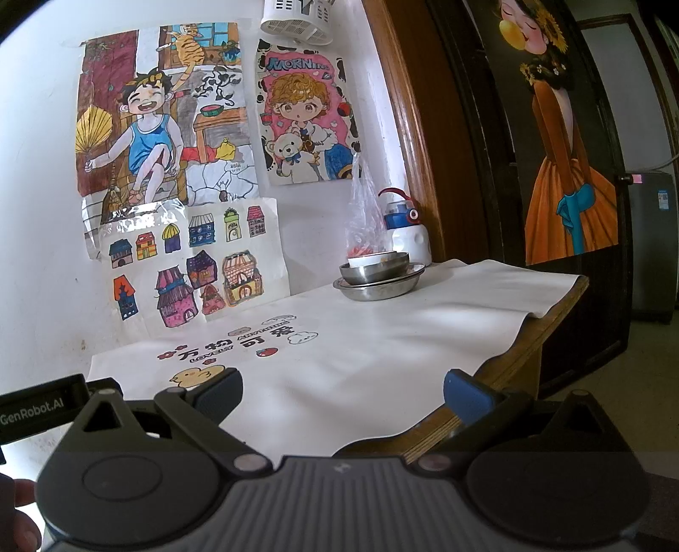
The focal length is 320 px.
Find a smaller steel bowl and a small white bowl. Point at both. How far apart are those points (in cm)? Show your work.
Smaller steel bowl: pixel (397, 267), depth: about 52.8 cm
Small white bowl: pixel (376, 257), depth: about 53.0 cm
Gap in the image plane: about 3.9 cm
Depth gap = 53.0 - 52.8 = 0.2 cm
Straight-line distance = sqrt(gap in the image plane^2 + depth gap^2) = sqrt(3.9^2 + 0.2^2) = 3.9 cm
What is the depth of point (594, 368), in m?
1.046
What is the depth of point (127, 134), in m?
0.448
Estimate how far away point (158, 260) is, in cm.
52.8
